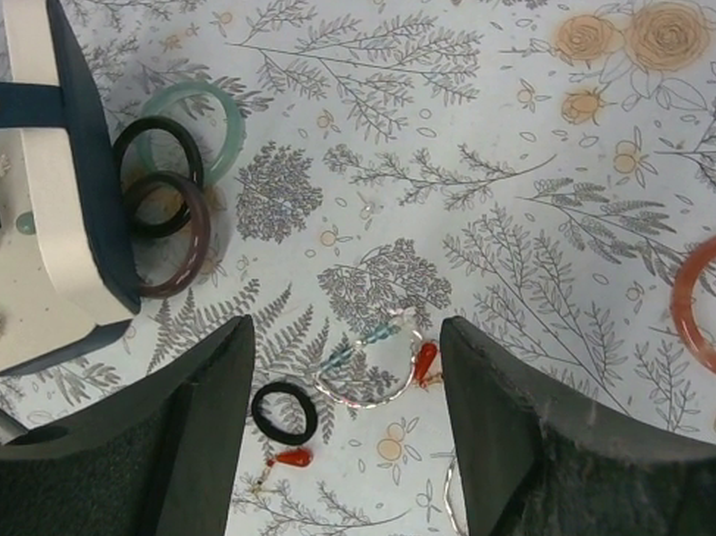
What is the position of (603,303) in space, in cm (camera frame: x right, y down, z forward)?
(12.3, 1.8, 28.9)

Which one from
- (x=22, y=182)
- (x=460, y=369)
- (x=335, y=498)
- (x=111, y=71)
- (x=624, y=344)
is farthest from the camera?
(x=111, y=71)

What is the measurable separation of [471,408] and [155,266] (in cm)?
29.2

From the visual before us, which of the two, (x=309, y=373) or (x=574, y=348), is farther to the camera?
(x=309, y=373)

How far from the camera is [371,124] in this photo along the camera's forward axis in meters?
0.338

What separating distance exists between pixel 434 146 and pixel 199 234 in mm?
144

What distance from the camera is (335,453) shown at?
31.7 cm

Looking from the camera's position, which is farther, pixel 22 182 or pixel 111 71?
pixel 111 71

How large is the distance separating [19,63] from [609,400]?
318mm

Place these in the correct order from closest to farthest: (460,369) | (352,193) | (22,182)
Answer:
1. (460,369)
2. (352,193)
3. (22,182)

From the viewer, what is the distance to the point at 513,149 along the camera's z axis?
0.312 m

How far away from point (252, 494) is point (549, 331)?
0.614 feet

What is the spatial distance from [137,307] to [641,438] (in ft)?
0.942

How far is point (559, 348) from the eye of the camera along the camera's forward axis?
0.292m

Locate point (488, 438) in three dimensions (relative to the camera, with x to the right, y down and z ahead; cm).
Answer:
(2.3, 3.0, 10.2)

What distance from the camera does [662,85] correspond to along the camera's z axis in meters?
0.295

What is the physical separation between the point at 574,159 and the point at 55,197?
0.251 m

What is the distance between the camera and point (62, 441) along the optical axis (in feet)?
0.234

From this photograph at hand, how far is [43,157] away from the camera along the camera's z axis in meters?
0.243

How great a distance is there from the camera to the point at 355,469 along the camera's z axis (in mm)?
313

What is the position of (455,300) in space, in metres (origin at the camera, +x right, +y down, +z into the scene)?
(0.052, 0.017, 0.310)

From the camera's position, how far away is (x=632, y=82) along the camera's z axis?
0.983 feet

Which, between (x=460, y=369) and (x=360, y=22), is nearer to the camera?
(x=460, y=369)
